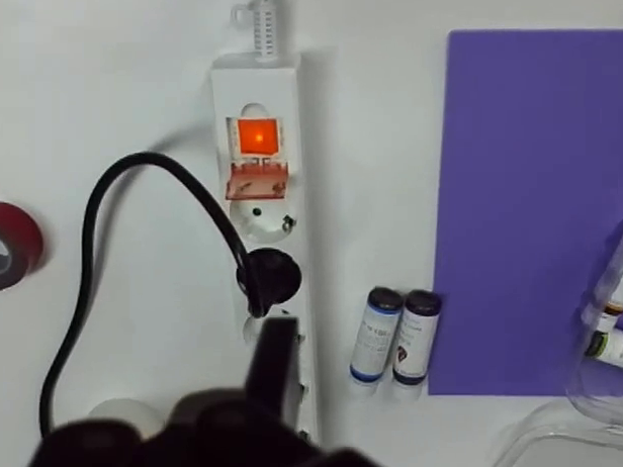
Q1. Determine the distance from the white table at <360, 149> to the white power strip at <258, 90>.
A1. ~7.8 centimetres

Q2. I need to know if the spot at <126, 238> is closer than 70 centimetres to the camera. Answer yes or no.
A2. yes

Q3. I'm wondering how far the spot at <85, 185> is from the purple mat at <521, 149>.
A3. ~27.5 centimetres

